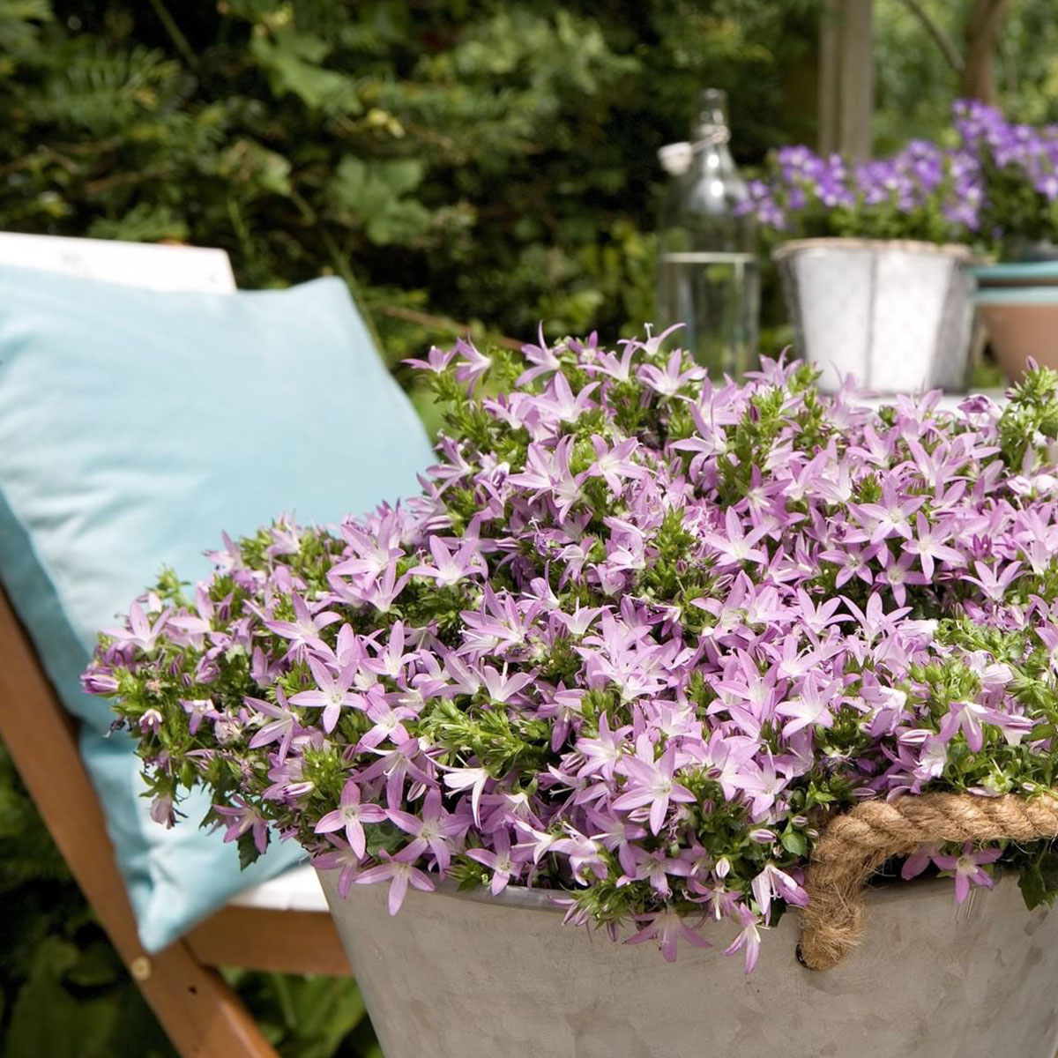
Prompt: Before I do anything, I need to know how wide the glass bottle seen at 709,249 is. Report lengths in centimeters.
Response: 11.0 cm.

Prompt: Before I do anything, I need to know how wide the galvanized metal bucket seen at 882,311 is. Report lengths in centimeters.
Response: 19.0 cm.

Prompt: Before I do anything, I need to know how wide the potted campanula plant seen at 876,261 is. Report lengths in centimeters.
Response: 24.2 cm.

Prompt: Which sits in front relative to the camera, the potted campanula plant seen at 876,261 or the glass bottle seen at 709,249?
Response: The potted campanula plant.

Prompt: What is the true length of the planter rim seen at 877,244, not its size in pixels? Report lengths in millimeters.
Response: 187 mm.

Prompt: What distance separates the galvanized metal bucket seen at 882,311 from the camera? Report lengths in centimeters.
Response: 176.1 cm.

